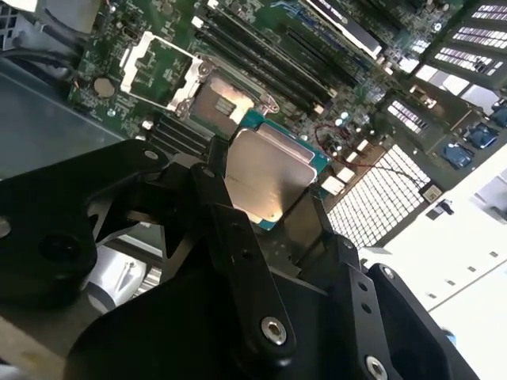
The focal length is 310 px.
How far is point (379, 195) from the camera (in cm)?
30.1
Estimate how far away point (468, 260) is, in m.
0.502
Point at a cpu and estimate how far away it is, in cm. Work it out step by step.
Pixel: (265, 178)
Endpoints: (228, 148), (299, 194)
Size in the image = sqrt((299 - 228)^2 + (194 - 148)^2) = 85 px
Real size ≈ 4.1 cm
Depth = focal length * real size / size in the image = 310 * 4.1 / 85 = 15.0 cm
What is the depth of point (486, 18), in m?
0.265
